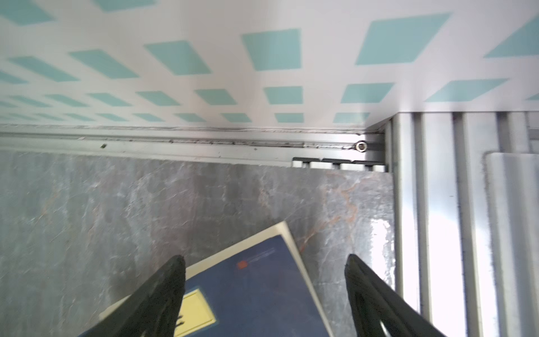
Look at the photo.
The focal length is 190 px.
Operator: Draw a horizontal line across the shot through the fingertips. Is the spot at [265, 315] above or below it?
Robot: Below
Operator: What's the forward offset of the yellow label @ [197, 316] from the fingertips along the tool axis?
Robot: 0.7 inches
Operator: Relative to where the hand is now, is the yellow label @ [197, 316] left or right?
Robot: Left
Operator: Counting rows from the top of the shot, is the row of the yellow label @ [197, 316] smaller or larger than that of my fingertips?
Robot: Larger
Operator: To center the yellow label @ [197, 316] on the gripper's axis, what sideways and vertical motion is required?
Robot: Left by 2.0 inches, then down by 3.1 inches
